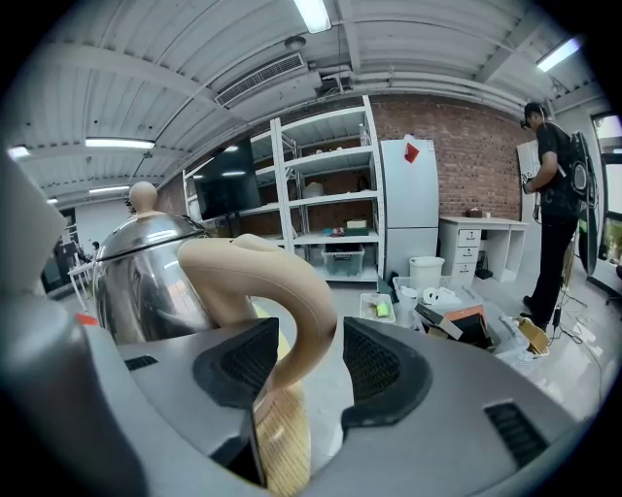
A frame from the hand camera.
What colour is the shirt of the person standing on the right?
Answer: The person's shirt is black.
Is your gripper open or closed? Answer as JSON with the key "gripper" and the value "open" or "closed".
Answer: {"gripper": "open"}
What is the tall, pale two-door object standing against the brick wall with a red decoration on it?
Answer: It is a refrigerator.
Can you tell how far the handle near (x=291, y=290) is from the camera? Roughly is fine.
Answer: About 8 centimeters
